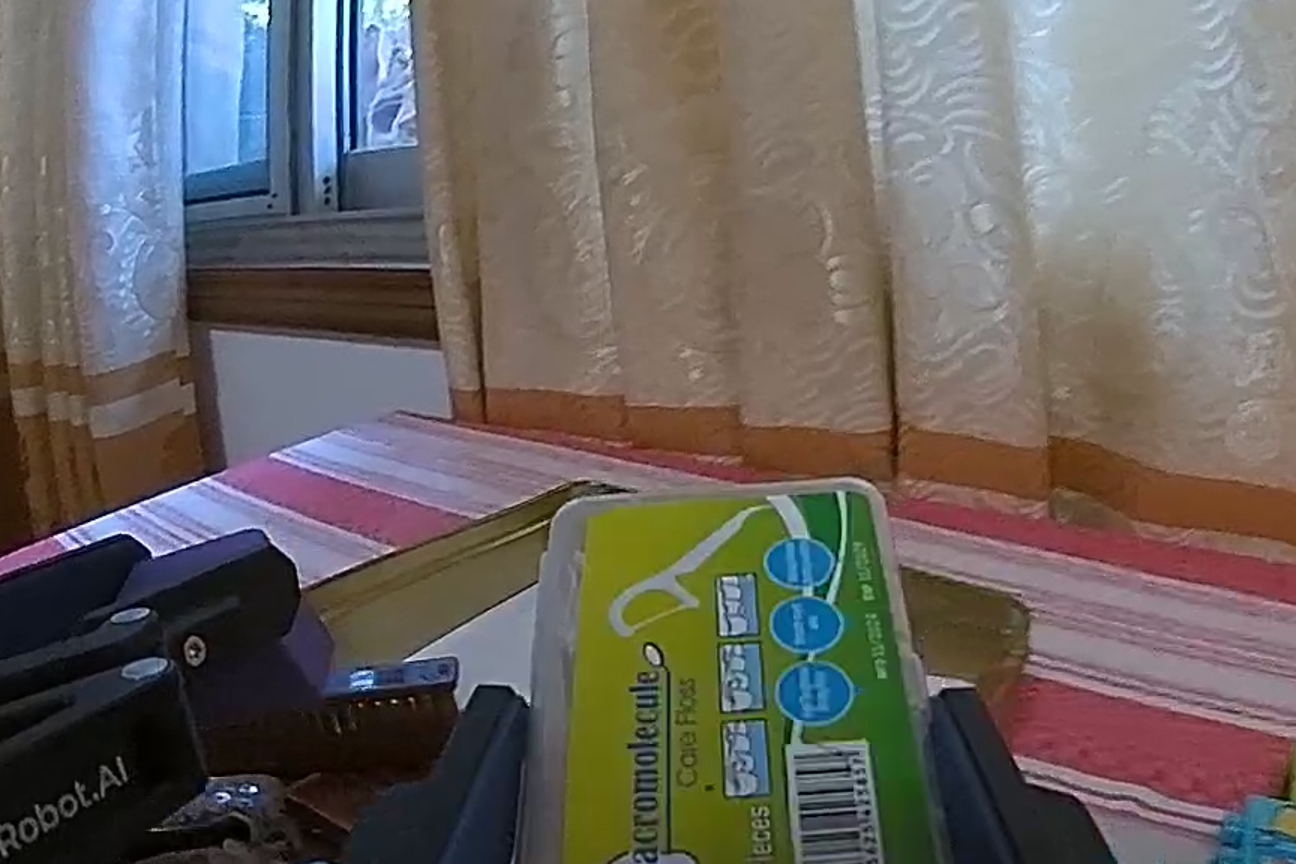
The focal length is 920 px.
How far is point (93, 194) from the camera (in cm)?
72.5
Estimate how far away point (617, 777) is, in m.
0.106
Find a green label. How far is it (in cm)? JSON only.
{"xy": [747, 786], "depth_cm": 10.4}
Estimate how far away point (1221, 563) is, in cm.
42.4
